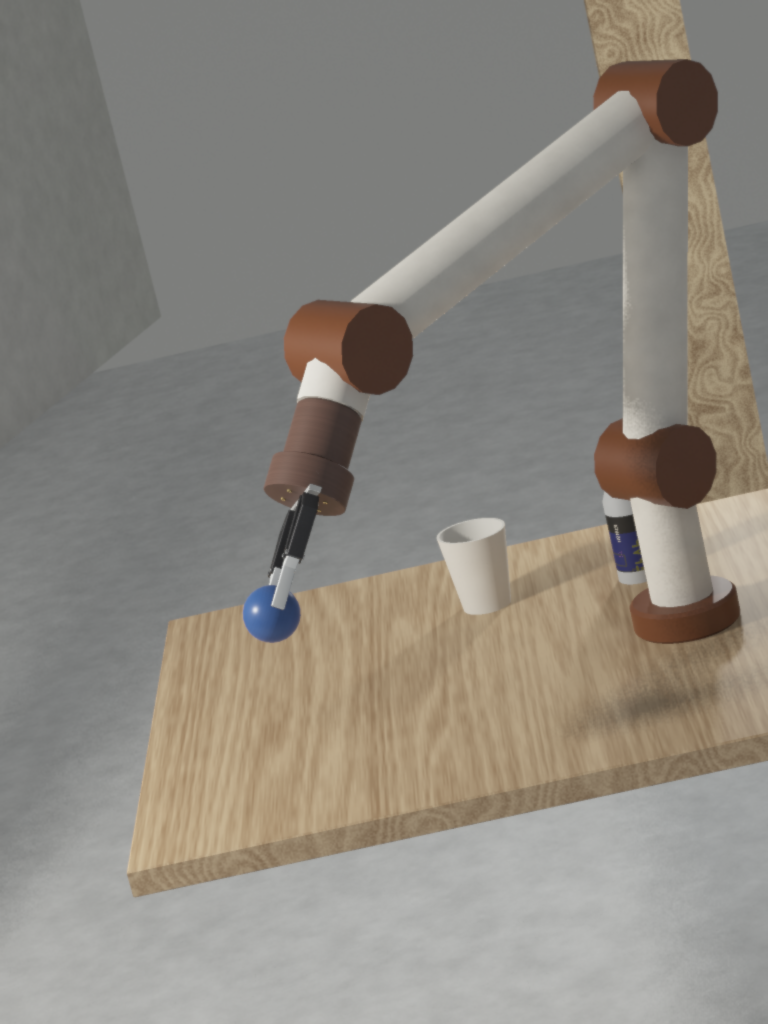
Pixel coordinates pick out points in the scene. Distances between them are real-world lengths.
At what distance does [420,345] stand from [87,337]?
109.4 cm

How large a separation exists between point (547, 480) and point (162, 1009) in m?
2.19

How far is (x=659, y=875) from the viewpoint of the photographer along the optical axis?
12.597 feet

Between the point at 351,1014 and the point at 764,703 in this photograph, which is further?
the point at 351,1014

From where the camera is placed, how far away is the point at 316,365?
2.68m

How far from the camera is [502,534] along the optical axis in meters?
3.13

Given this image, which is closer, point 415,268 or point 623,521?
point 415,268

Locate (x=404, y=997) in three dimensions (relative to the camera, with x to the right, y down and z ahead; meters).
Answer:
(0.028, 0.664, 3.663)

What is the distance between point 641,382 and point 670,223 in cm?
17.2

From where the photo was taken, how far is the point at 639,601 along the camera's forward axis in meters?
2.98

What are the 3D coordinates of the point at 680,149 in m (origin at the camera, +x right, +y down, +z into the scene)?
(0.315, -0.385, 2.847)

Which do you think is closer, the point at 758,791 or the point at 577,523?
the point at 758,791

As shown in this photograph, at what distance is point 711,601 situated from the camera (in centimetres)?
292.6

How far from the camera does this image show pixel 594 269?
7473 mm

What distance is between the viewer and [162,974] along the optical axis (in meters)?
3.90

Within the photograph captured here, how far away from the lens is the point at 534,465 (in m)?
5.85

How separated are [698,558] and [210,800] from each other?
0.59 meters
